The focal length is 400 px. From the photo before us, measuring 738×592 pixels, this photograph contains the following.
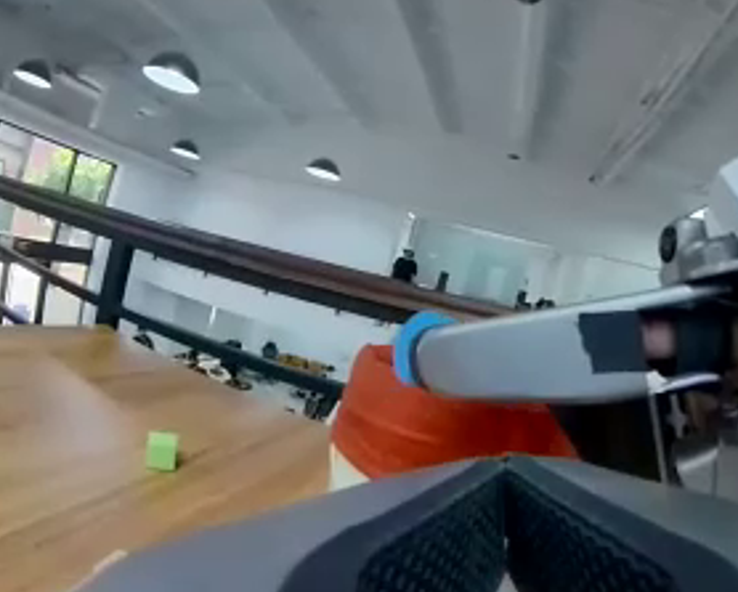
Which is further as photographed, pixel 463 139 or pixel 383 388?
pixel 463 139

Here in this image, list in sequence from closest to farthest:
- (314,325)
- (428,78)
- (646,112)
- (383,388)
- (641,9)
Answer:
(383,388) → (641,9) → (646,112) → (428,78) → (314,325)

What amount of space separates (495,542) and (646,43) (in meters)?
3.786

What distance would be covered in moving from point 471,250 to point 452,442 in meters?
5.498

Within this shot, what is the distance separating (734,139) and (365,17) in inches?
158.48

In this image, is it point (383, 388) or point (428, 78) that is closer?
point (383, 388)

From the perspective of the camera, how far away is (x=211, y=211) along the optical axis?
6469mm

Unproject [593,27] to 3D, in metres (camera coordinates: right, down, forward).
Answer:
(1.697, -2.230, 2.473)

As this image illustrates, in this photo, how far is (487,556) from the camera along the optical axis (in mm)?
95

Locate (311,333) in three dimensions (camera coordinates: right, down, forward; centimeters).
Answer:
(-83.1, 53.6, 599.6)

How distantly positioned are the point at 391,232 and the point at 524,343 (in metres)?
5.735

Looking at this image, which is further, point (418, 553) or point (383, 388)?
point (383, 388)

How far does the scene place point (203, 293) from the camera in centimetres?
646.8

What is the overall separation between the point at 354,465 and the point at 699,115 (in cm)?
443.3

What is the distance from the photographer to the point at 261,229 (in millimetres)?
6307

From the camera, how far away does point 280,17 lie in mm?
3549

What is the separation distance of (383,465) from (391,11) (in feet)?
13.252

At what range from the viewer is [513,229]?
16.973ft

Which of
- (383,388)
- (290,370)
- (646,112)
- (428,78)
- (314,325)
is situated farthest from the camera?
(314,325)

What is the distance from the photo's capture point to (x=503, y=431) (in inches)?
8.00

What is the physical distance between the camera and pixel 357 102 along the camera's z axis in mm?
5051

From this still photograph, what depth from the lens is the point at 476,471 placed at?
0.099m

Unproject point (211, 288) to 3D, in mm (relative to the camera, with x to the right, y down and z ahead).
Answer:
(-2466, -102, 6418)
